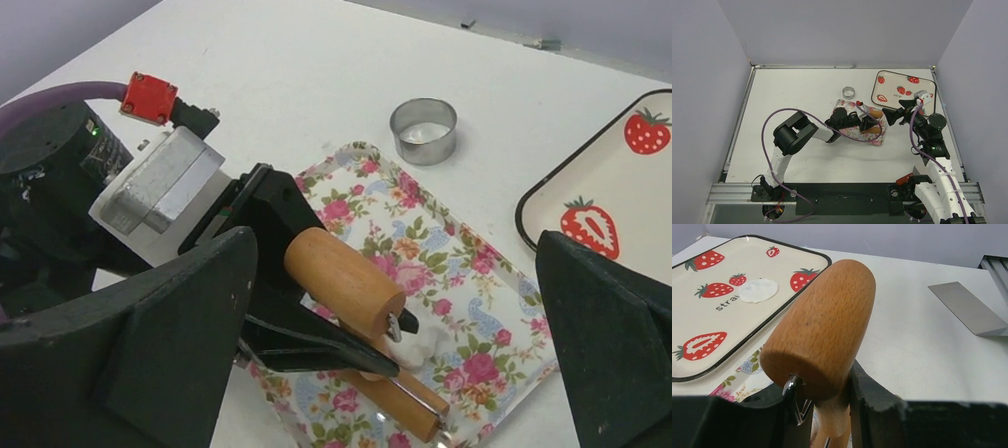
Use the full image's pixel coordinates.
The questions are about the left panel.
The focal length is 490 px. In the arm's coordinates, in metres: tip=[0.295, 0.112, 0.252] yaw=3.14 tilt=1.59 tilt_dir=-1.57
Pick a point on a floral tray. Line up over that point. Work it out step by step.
Floral tray: pixel (427, 248)
Going straight down, the gripper lands at: (443, 441)
Offset right in the picture: about -0.006 m
Offset up in the picture: about 0.160 m
Picture right, in the arm's axes = (cos(yaw), sin(yaw)) = (cos(3.14), sin(3.14)) = (-1.000, 0.002)
Picture up, in the arm's axes = (-sin(yaw), cos(yaw)) = (-0.002, -1.000)
Move = offset right * picture right + offset up * picture up = -0.006 * (-1.000, 0.002) + 0.160 * (-0.002, -1.000) = (0.006, -0.160) m
Goal = tip + move = (0.295, 0.112) + (0.006, -0.160) = (0.301, -0.048) m
Length of the move = sqrt(0.006^2 + (-0.160)^2) = 0.160 m
Lined up to begin with (within 0.02 m)? 0.160 >= 0.02, so no
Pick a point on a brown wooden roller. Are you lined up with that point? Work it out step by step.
Brown wooden roller: pixel (344, 281)
Going straight down, the gripper lands at: (443, 441)
Offset right in the picture: about -0.035 m
Offset up in the picture: about 0.029 m
Picture right, in the arm's axes = (cos(yaw), sin(yaw)) = (cos(3.14), sin(3.14)) = (-1.000, 0.002)
Picture up, in the arm's axes = (-sin(yaw), cos(yaw)) = (-0.002, -1.000)
Move = offset right * picture right + offset up * picture up = -0.035 * (-1.000, 0.002) + 0.029 * (-0.002, -1.000) = (0.035, -0.029) m
Goal = tip + move = (0.295, 0.112) + (0.035, -0.029) = (0.330, 0.083) m
Length of the move = sqrt(0.035^2 + (-0.029)^2) = 0.045 m
Lined up (within 0.02 m)? 0.045 >= 0.02, so no
